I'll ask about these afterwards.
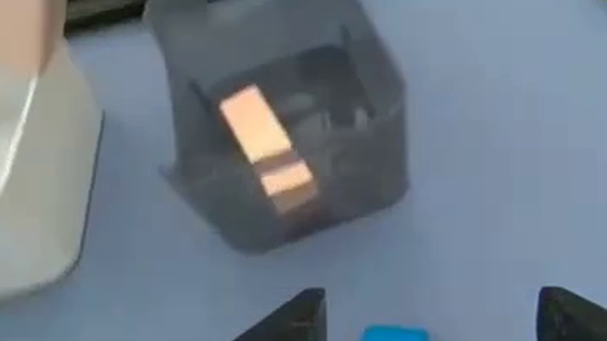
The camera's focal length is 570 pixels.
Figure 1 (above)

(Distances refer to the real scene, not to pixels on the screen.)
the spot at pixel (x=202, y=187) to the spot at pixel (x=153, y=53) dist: 10.4 inches
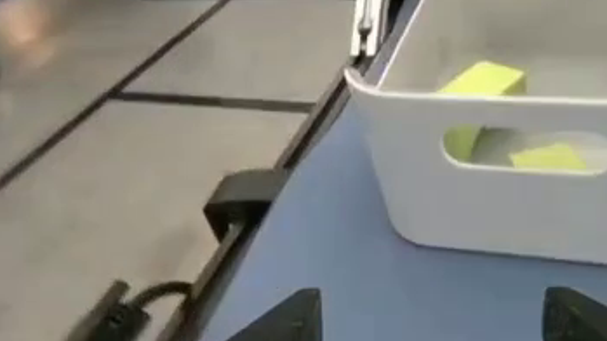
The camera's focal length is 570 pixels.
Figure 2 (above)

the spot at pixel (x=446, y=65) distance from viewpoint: 13.7 inches
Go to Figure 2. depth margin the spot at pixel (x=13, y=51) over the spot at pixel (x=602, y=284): 116.1 inches
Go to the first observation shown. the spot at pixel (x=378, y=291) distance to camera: 12.2 inches
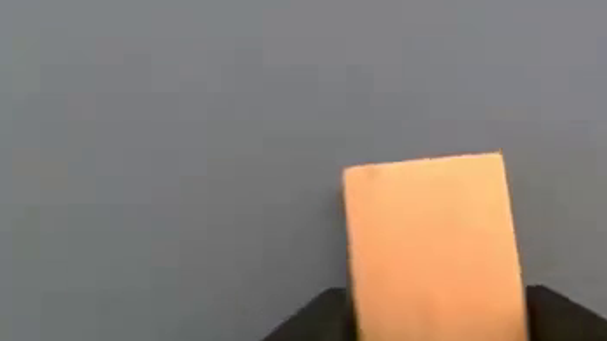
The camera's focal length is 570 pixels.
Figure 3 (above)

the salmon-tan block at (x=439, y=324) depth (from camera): 3.5 inches
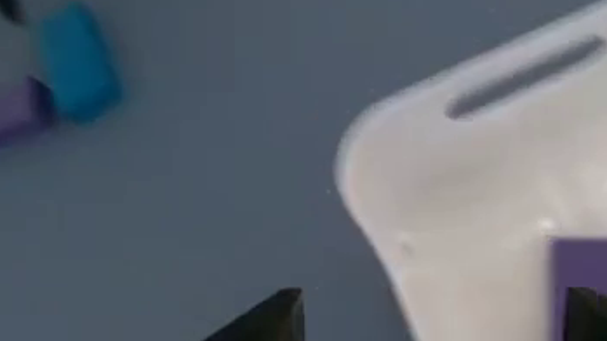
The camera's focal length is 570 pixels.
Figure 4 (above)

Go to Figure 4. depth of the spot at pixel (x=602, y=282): 7.5 inches
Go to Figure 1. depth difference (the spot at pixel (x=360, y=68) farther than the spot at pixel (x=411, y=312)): 5.4 inches
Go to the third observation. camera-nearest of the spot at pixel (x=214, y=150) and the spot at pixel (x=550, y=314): The spot at pixel (x=550, y=314)
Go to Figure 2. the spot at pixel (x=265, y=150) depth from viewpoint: 74.7 inches
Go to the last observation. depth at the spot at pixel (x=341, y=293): 9.5 inches
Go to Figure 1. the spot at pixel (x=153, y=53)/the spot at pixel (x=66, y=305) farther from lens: The spot at pixel (x=153, y=53)
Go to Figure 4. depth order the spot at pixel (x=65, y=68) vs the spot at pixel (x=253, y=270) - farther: The spot at pixel (x=65, y=68)
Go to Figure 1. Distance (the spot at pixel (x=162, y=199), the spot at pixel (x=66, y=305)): 3.5 inches
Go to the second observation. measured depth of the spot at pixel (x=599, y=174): 7.2 inches
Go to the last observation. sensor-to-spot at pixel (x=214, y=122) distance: 11.4 inches
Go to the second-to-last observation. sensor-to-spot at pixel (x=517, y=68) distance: 4.5 inches
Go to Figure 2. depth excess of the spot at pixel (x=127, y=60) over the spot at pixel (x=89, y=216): 36.5 inches
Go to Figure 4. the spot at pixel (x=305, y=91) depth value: 11.0 inches
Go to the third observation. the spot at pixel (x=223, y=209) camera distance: 4.4 inches
